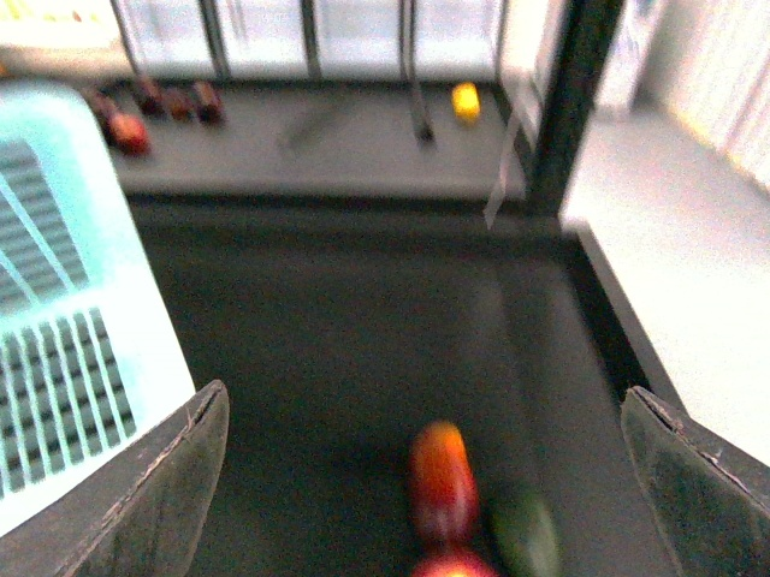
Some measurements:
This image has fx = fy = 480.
- Tell me: right or left, which direction moves the gripper away from the elongated red fruit at pixel [442, 483]?
= left
- do the fingertips undershoot the green fruit at pixel [533, 553] when the gripper goes 9 inches forward? Yes or no?
= no
- The green fruit at pixel [533, 553] needs to end up where the elongated red fruit at pixel [442, 483] is; how far left/right, up/down and forward/back should it go by the camera's axes? [inches]
= left by 2.3, up by 1.5, forward by 1.0
